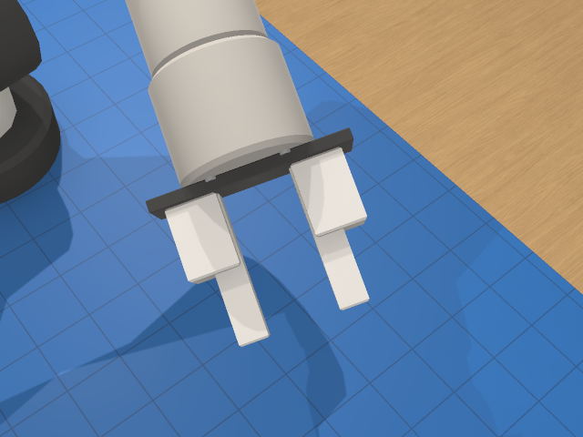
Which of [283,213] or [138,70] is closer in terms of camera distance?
[283,213]

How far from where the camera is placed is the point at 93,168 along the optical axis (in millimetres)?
517

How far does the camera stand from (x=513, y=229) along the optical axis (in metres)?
1.511

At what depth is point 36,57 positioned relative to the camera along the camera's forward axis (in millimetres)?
459

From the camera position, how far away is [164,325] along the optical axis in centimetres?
45.1

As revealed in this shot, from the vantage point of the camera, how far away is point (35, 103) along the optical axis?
50.2cm

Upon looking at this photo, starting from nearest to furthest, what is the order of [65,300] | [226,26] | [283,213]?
[226,26] → [65,300] → [283,213]

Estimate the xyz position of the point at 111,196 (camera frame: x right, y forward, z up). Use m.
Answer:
(-0.121, 0.504, 0.015)

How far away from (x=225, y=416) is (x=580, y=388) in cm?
20.7

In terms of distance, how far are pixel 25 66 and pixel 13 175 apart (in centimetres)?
7.1

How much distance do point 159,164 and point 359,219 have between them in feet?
0.780

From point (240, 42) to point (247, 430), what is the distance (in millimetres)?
217

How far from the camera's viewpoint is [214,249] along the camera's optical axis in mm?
320

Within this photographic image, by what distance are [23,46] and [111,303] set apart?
0.161 metres

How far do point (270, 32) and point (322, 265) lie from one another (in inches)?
8.66

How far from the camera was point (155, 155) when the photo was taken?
52.6cm

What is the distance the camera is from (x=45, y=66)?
571 millimetres

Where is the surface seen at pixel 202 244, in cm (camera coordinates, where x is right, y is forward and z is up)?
(-3.8, 32.1, -1.1)

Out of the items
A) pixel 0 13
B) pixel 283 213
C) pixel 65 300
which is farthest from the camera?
pixel 283 213

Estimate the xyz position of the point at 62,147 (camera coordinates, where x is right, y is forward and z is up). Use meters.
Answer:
(-0.160, 0.527, 0.050)

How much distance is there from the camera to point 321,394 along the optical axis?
0.430 meters

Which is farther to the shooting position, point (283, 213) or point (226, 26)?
point (283, 213)

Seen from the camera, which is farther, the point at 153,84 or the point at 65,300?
the point at 65,300
